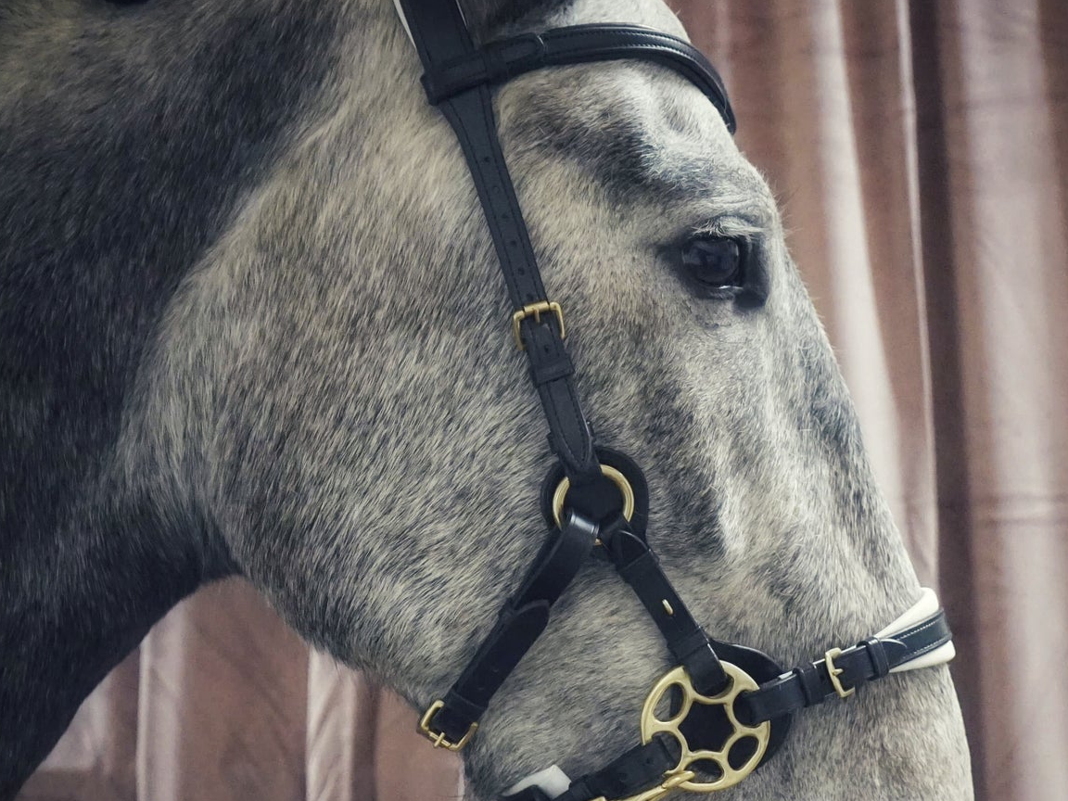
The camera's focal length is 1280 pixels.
> If I'm looking through this camera, how far away is the brass hardware near (682, 716)? (in inches)
26.7 inches
> Please check if the brass hardware near (682, 716)'s width goes beyond 1 inch.
yes
> Give me the width of the stitched leather near (577, 53), please. (in inches)
0.9 inches
